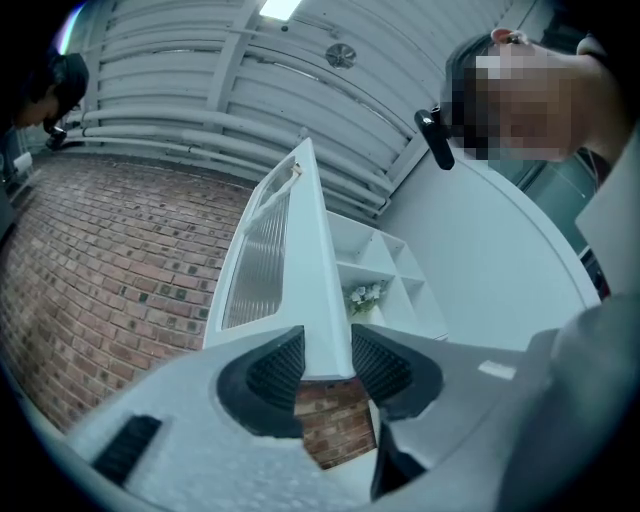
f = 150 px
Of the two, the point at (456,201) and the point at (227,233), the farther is the point at (456,201).
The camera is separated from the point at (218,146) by 872 millimetres.
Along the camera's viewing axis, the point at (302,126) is 1126 millimetres out.
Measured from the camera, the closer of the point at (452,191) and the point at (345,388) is the point at (345,388).
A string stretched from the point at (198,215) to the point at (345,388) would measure 1157 millimetres.
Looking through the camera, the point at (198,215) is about 704 millimetres away.
